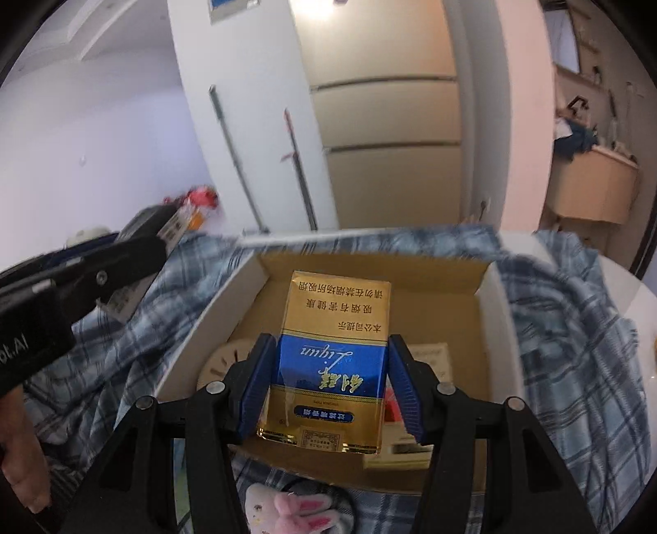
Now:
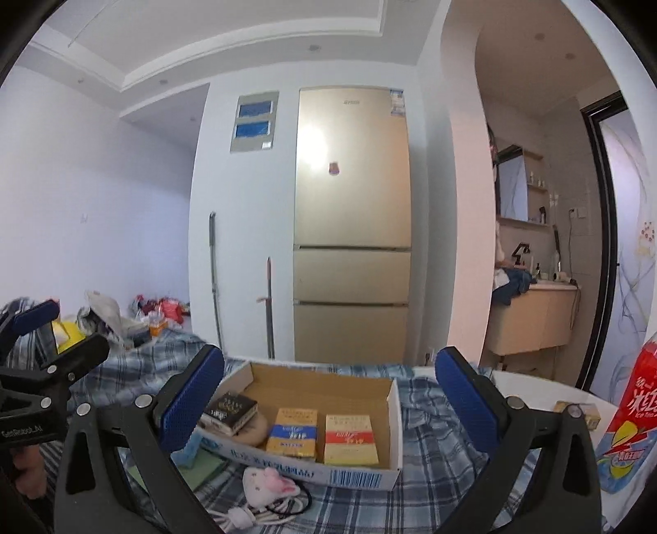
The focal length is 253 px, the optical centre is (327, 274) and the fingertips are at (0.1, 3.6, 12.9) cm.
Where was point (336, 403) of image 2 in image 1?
[396, 302]
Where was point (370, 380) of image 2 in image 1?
[448, 260]
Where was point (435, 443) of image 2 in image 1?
[550, 389]
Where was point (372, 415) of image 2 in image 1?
[452, 334]
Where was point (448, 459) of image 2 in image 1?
[564, 420]
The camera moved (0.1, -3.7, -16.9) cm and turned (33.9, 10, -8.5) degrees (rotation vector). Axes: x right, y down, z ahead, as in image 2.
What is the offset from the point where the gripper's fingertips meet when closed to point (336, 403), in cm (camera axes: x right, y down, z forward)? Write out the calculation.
In image 1: (396, 302)
Lens distortion: too large to triangulate
Depth ≈ 34.6 cm
Right of the camera ≈ 1.4 cm
Down from the camera ≈ 19.4 cm
From the fingertips = (right, down, depth) − fingertips = (1.4, 19.4, 34.6) − (0.1, 3.6, 12.9) = (1.3, 15.8, 21.7) cm
Between the fingers? no
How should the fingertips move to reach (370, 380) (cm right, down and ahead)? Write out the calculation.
In image 1: (448, 260)
Lens distortion: too large to triangulate
Depth ≈ 35.7 cm
Right of the camera ≈ 6.6 cm
Down from the camera ≈ 16.1 cm
From the fingertips = (right, down, depth) − fingertips = (6.6, 16.1, 35.7) − (0.1, 3.6, 12.9) = (6.5, 12.5, 22.8) cm
Between the fingers? no
